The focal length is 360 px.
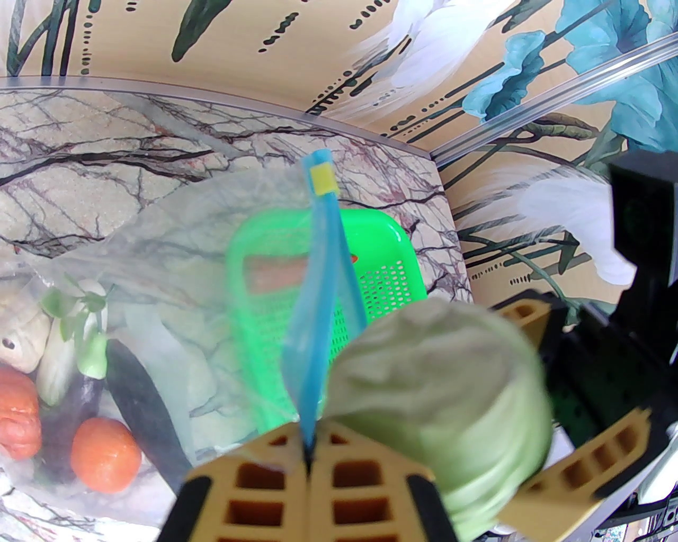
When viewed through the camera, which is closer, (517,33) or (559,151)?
(517,33)

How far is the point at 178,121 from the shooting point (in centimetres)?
40.2

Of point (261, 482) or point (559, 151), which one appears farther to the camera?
point (559, 151)

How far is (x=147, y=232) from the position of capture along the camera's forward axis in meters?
0.341

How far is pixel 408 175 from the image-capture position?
694 millimetres

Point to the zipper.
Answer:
(319, 296)

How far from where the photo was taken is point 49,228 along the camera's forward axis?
0.278m

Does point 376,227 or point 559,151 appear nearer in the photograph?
point 376,227

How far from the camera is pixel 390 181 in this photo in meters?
0.645

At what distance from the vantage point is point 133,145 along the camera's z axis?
357mm

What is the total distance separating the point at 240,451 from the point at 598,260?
785mm

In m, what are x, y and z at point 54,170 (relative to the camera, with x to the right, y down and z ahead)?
(-0.270, -0.096, 0.291)

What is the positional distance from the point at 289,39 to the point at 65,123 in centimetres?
29.9

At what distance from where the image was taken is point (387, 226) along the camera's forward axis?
1.440 feet

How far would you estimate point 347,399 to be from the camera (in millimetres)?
93

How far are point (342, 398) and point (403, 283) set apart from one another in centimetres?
38.0

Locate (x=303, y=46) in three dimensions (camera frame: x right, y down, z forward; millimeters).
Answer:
(-6, -290, 413)

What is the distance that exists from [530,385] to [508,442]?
1.8cm
